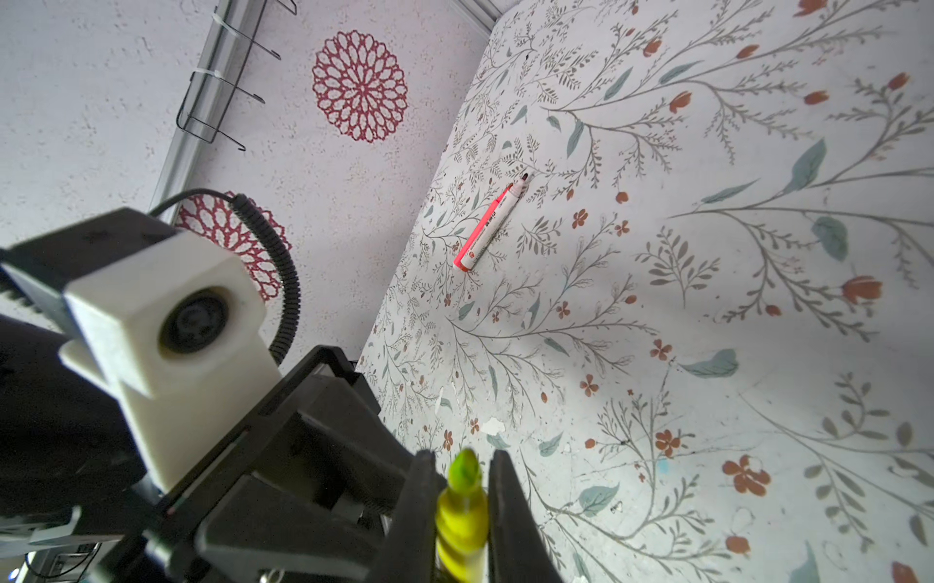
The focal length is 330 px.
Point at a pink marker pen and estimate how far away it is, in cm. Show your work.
Position in the image: (497, 211)
Edge pixels: (460, 268), (524, 174)
Size in the image = sqrt((524 - 460)^2 + (268 - 174)^2) = 114 px
Actual size ≈ 12.7 cm
Distance from the camera = focal length * actual size / size in the image = 330 * 12.7 / 114 = 36.8 cm
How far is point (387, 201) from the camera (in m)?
0.675
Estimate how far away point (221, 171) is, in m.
0.541
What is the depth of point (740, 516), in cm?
15.4
